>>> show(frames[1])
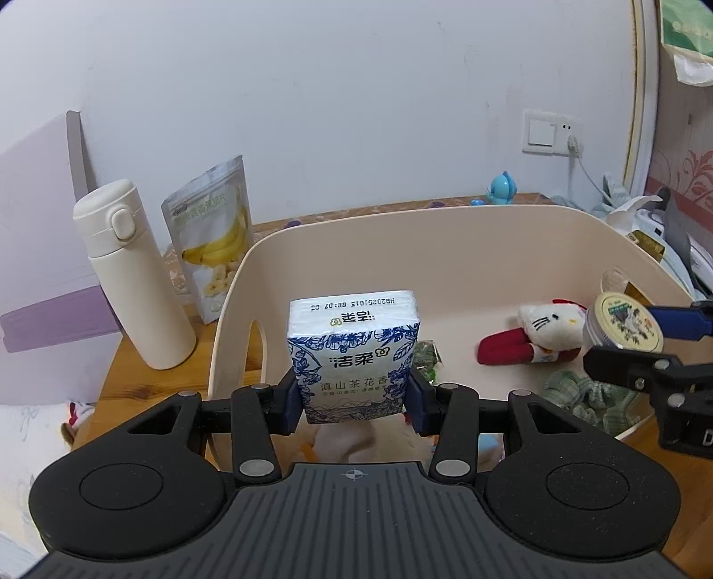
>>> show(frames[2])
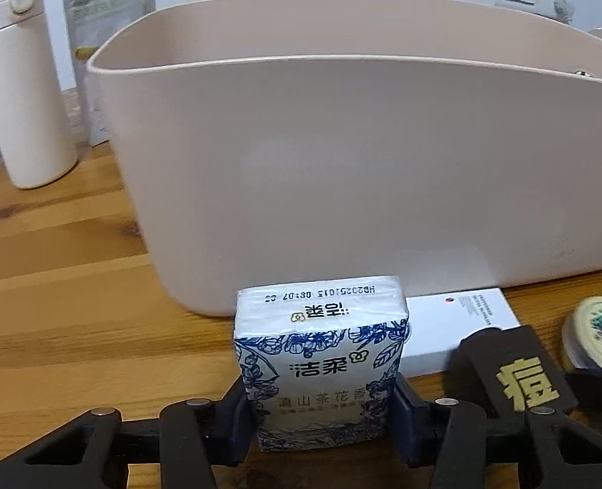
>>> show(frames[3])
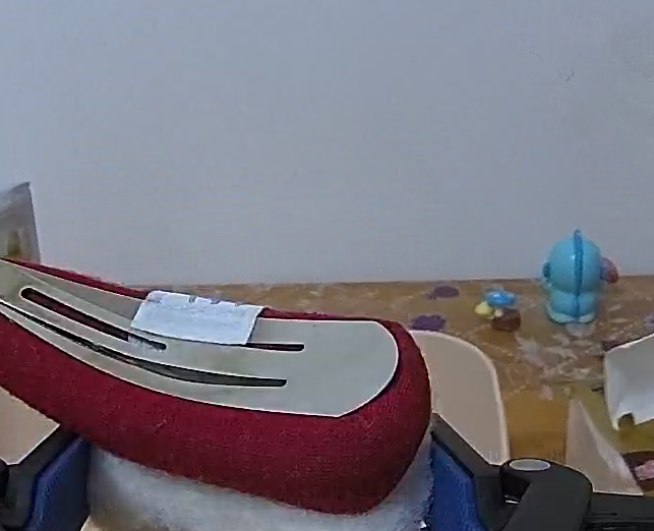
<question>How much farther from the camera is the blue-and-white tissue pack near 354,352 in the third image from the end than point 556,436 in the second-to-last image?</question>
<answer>1.4 inches</answer>
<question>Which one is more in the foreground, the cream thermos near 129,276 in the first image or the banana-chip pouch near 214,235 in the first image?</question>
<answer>the cream thermos</answer>
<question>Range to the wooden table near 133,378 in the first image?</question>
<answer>11.2 inches</answer>
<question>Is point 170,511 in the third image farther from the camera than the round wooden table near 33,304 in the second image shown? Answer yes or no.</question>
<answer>no</answer>
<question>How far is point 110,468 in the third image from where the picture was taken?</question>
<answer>4.7 inches</answer>
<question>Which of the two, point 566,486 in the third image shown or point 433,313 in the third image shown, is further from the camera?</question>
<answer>point 433,313 in the third image shown</answer>
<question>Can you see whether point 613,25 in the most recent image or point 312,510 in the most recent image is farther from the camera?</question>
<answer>point 613,25 in the most recent image</answer>
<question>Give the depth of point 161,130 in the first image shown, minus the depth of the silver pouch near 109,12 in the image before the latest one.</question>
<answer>3.8 inches</answer>
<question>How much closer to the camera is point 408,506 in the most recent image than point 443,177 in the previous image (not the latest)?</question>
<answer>1.2 inches</answer>
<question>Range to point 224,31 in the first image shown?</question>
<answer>13.8 inches</answer>
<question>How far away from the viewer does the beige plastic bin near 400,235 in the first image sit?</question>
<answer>10.3 inches</answer>
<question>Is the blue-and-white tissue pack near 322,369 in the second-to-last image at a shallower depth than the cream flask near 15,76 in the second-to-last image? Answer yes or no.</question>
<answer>yes</answer>
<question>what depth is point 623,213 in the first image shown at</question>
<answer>11.0 inches</answer>
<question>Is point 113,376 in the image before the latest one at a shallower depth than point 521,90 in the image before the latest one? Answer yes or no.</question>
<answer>no</answer>
